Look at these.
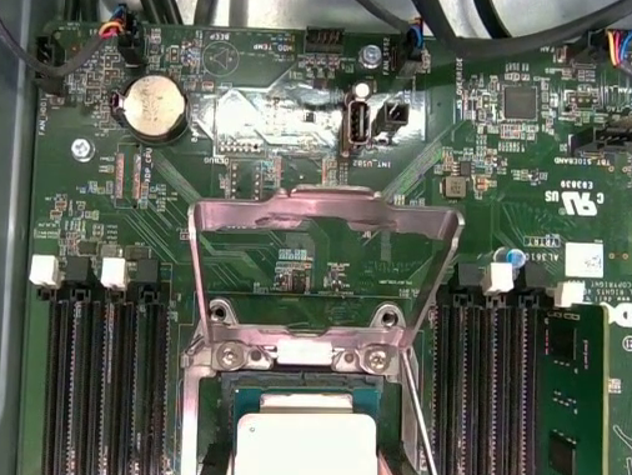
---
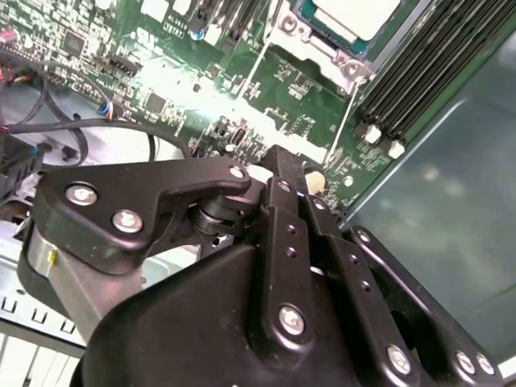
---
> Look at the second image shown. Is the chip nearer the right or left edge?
left
